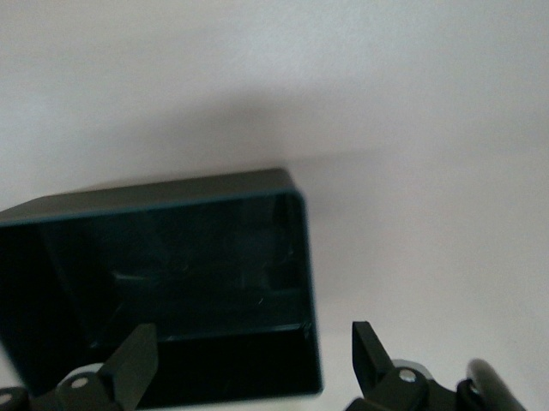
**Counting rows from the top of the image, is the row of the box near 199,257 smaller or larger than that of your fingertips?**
smaller

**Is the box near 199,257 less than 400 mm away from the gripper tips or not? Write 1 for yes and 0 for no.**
1

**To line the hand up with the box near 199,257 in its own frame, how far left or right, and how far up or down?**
78 mm to the left, 27 mm down

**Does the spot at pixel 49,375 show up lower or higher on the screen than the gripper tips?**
lower

